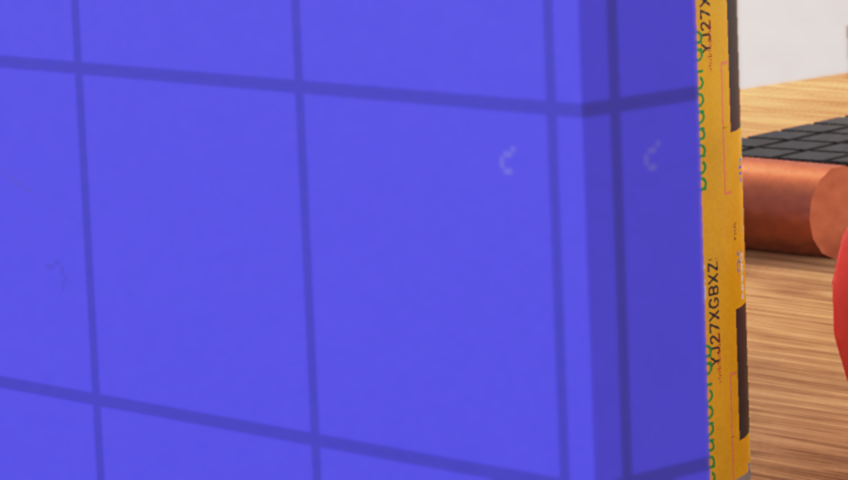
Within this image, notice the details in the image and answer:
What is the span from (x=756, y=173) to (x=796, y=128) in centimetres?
15.5

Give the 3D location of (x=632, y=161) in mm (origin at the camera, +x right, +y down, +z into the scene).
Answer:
(25, -9, 474)

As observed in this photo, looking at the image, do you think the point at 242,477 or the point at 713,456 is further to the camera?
the point at 713,456

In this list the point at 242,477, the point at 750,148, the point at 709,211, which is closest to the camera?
the point at 242,477

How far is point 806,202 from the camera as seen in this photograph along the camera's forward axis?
3.682 feet

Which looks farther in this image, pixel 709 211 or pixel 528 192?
pixel 709 211

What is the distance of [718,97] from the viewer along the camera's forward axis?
2.501 feet

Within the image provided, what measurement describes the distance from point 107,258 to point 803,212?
60.3cm

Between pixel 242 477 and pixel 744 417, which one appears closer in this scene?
pixel 242 477

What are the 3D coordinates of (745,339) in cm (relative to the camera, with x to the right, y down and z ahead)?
(6.3, 2.0, 78.0)

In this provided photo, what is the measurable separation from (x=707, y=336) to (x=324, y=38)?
27.7cm

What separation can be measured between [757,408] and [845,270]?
0.341 ft

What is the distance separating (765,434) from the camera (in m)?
0.891

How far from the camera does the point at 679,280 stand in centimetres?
48.1

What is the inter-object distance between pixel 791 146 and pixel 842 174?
119 millimetres

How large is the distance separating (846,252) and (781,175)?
1.017ft

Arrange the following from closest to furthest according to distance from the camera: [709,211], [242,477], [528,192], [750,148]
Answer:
[528,192], [242,477], [709,211], [750,148]

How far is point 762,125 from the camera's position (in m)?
1.438

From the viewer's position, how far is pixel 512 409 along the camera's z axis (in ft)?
1.586

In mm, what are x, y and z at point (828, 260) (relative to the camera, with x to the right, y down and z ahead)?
(116, 6, 1129)

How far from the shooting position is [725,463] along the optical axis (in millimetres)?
772

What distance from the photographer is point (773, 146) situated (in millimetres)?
1250

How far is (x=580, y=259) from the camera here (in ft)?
1.546
